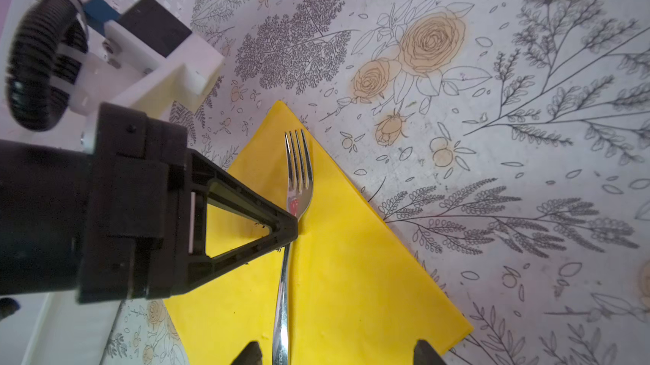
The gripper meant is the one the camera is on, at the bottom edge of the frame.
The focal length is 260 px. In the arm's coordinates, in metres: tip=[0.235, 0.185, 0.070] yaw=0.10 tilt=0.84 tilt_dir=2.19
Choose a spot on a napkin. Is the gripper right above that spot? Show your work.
Napkin: pixel (368, 303)
Spot straight below the gripper: (384, 329)
Offset right in the picture ≈ -0.009 m
Offset up in the picture ≈ 0.013 m
Picture right, in the arm's axes = (cos(yaw), sin(yaw)) = (cos(0.10), sin(0.10)) = (0.995, 0.100)
Picture up, in the arm's axes = (-sin(yaw), cos(yaw)) = (-0.100, 0.995)
Move = offset right × picture right + offset up × picture up = -0.009 × (0.995, 0.100) + 0.013 × (-0.100, 0.995) = (-0.010, 0.012) m
New position = tip + move = (0.235, 0.185) + (-0.010, 0.012) = (0.225, 0.197) m
Distance to move = √((-0.010)² + 0.012²) = 0.016 m
Lined up (within 0.02 m)? 0.016 < 0.02, so yes
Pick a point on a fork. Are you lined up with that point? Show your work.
Fork: pixel (299, 192)
Spot straight below the gripper: (384, 329)
Offset right in the picture ≈ -0.059 m
Offset up in the picture ≈ 0.083 m
Picture right, in the arm's axes = (cos(yaw), sin(yaw)) = (cos(0.10), sin(0.10)) = (0.995, 0.100)
Picture up, in the arm's axes = (-sin(yaw), cos(yaw)) = (-0.100, 0.995)
Move = offset right × picture right + offset up × picture up = -0.059 × (0.995, 0.100) + 0.083 × (-0.100, 0.995) = (-0.067, 0.077) m
New position = tip + move = (0.235, 0.185) + (-0.067, 0.077) = (0.168, 0.262) m
Distance to move = √((-0.067)² + 0.077²) = 0.102 m
Lined up (within 0.02 m)? 0.102 ≥ 0.02, so no
